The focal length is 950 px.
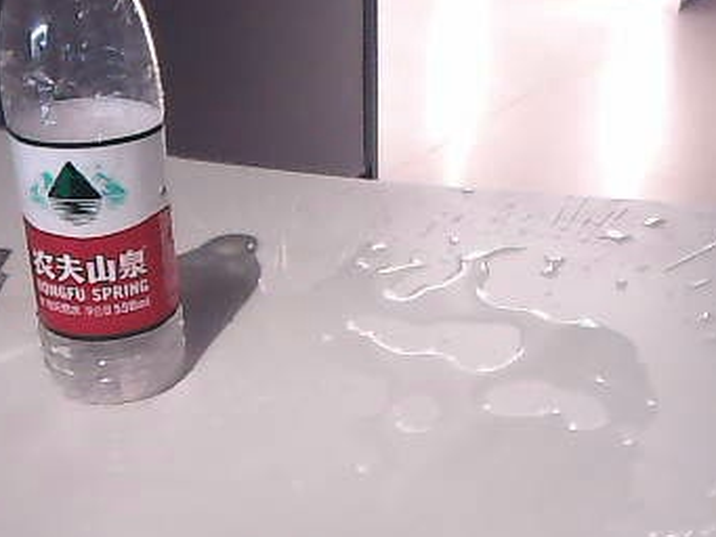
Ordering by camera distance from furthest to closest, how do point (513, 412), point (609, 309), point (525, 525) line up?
1. point (609, 309)
2. point (513, 412)
3. point (525, 525)

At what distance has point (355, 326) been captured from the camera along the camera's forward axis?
511mm

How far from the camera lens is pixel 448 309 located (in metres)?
0.526

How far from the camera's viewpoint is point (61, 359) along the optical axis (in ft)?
1.436

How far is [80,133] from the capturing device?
1.265 ft

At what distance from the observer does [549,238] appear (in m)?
0.609

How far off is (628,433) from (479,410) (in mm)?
66

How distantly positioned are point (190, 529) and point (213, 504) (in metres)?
0.015

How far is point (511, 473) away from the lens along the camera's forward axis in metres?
0.397

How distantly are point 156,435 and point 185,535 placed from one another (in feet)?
0.225

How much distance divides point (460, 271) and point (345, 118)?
7.306 ft

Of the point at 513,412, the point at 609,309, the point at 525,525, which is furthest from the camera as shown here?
the point at 609,309

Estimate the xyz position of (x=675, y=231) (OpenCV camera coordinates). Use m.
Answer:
(0.207, -0.024, 0.617)

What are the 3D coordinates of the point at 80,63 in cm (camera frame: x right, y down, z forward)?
(-10.9, -8.1, 37.9)

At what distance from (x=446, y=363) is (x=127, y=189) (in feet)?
0.582

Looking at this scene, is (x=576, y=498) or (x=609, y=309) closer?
(x=576, y=498)

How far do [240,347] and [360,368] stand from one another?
6.5cm

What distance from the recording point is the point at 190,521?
37.5 cm

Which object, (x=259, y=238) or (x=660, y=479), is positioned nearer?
(x=660, y=479)

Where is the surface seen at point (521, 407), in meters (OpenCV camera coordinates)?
(0.075, 0.064, 0.438)

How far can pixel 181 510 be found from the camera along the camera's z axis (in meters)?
0.380

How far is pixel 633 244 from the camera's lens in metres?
0.601
